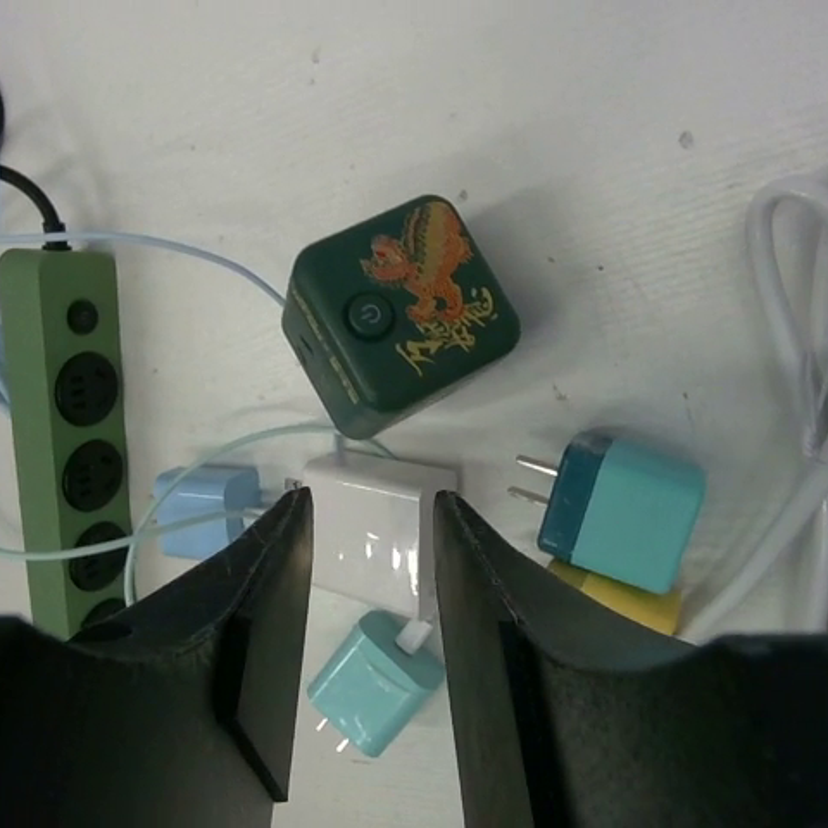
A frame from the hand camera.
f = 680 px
**Question:** If you reflected this image in a mirror held along its bottom edge, would the reflection show the light blue plug located at (370, 689) to the right or left of the yellow plug located at (652, 611)?
A: left
B: right
**Answer:** A

**Question:** If this picture were rotated 180 degrees, would the light blue plug located at (370, 689) end up to the left or right of the yellow plug located at (652, 611)?
A: left
B: right
**Answer:** B

